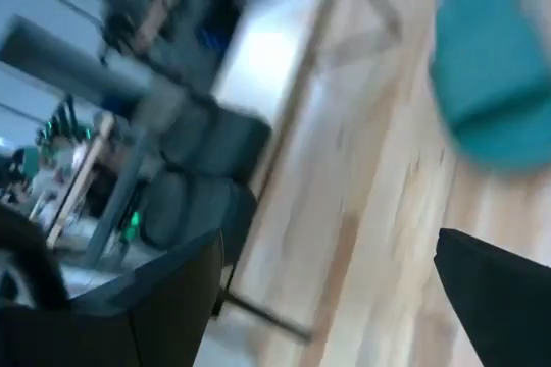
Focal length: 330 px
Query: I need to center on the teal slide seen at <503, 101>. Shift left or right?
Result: I'm going with right.
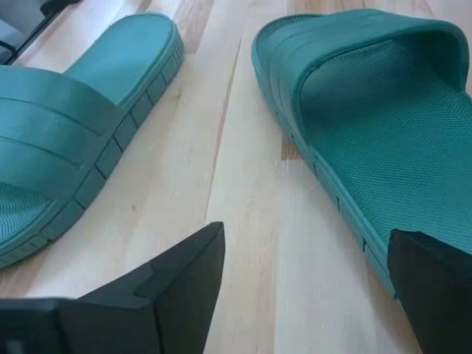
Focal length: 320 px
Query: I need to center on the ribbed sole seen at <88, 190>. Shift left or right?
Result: I'm going with left.
